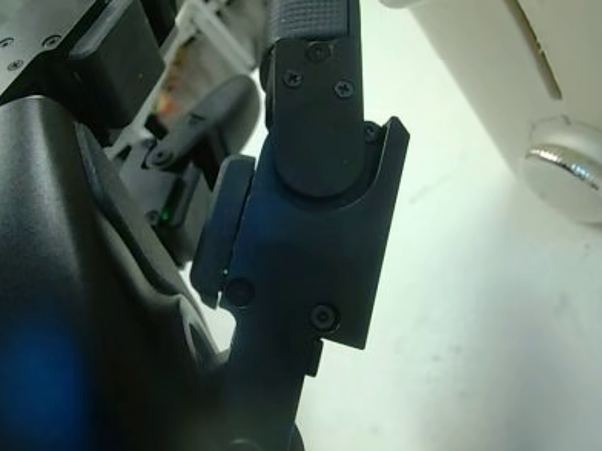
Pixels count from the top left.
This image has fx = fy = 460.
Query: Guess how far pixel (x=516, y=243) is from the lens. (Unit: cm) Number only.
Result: 24.7
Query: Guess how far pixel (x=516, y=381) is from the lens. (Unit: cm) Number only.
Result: 20.7
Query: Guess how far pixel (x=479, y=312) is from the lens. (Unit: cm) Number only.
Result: 23.5
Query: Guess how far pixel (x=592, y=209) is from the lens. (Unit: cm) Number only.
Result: 18.7
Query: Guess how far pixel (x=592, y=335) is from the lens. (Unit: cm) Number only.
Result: 20.4
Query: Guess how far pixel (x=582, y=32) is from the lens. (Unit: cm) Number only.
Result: 14.0
